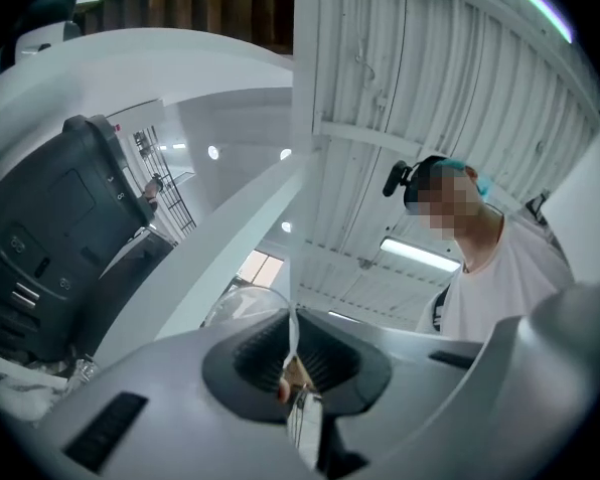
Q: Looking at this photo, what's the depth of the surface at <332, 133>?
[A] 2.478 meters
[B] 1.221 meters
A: [B] 1.221 meters
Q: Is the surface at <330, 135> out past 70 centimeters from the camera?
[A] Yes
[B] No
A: [A] Yes
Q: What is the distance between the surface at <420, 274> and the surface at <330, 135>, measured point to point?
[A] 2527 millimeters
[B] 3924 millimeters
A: [A] 2527 millimeters
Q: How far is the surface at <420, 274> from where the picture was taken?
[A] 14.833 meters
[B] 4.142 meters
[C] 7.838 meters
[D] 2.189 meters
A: [D] 2.189 meters
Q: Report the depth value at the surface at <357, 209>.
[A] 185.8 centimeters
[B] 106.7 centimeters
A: [A] 185.8 centimeters
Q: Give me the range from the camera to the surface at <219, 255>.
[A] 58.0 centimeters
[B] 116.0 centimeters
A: [A] 58.0 centimeters
